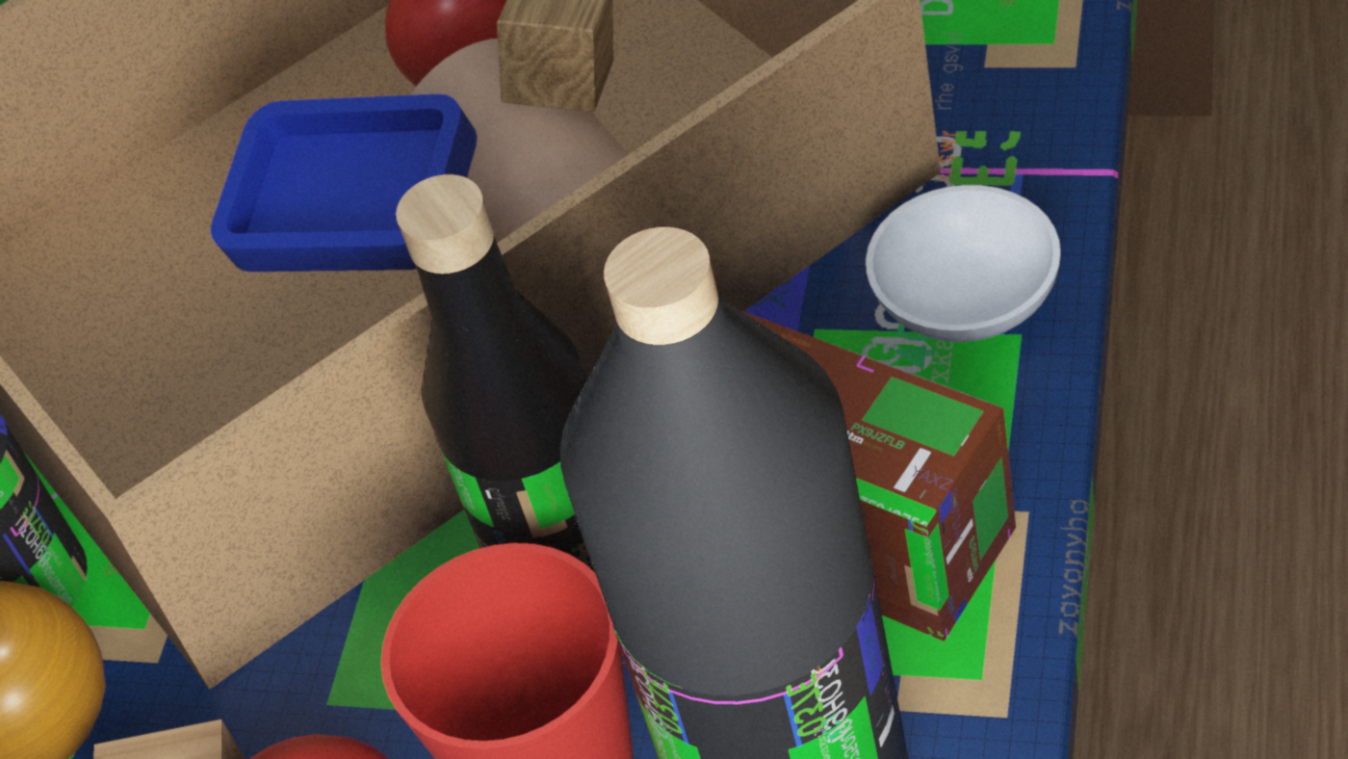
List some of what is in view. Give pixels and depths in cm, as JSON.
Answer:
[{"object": "block", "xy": [555, 52], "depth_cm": 103.4}, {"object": "bottle", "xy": [727, 524], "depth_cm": 70.8}]

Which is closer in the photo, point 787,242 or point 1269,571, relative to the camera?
point 787,242

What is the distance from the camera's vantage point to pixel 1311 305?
79.56 inches

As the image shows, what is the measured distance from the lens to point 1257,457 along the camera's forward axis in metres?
1.935

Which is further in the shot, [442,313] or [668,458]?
[442,313]

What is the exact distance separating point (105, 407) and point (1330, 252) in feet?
4.123

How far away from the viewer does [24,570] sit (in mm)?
997

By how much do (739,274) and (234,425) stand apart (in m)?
0.247

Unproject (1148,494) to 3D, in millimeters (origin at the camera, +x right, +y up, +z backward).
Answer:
(377, -91, -1930)

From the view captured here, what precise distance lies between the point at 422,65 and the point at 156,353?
0.605 feet

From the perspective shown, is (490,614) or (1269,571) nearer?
(490,614)

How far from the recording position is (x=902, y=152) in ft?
3.556

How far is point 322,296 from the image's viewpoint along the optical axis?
3.687ft

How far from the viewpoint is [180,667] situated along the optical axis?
100.7cm

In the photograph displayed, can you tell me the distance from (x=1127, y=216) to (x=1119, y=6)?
97.6cm

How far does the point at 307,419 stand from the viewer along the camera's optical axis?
3.093 ft

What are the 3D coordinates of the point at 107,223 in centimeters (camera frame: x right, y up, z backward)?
(-27.5, 7.6, -117.9)

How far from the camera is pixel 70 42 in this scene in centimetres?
113.8
